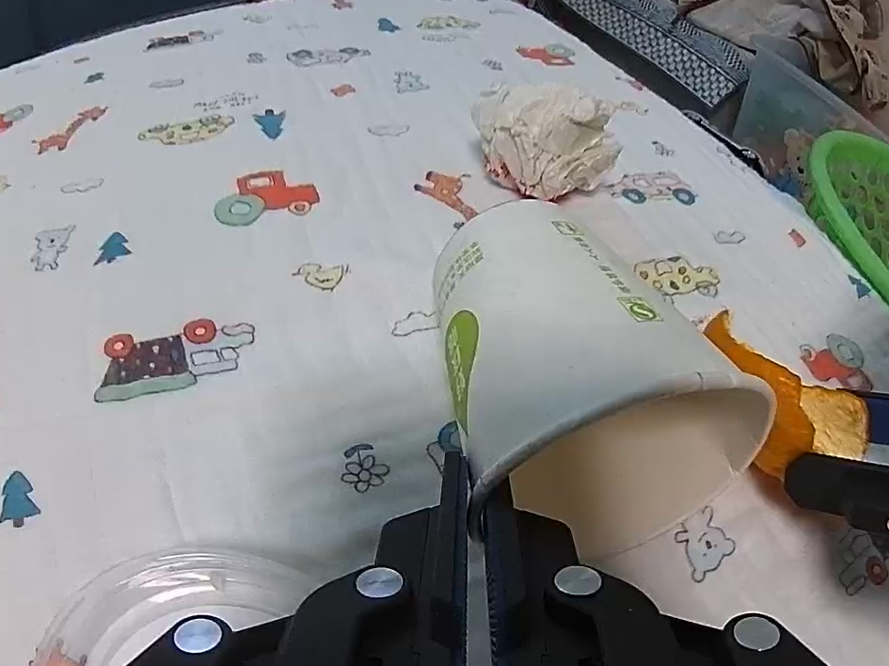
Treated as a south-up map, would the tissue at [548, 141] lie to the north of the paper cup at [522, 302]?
no

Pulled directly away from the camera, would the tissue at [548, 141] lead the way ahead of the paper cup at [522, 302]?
yes

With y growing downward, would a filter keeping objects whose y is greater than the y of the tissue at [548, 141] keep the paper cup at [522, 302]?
yes

